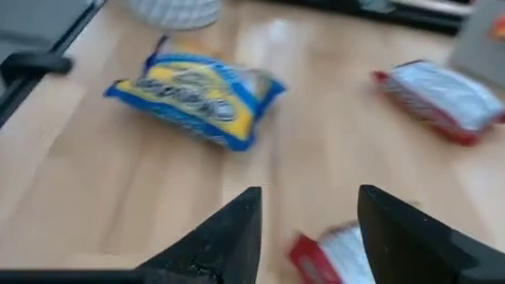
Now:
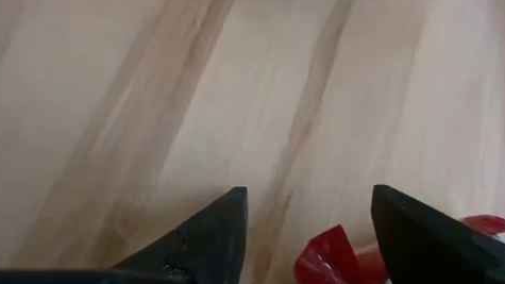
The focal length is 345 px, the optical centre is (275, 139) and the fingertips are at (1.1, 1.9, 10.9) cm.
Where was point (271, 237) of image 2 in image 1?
[273, 245]
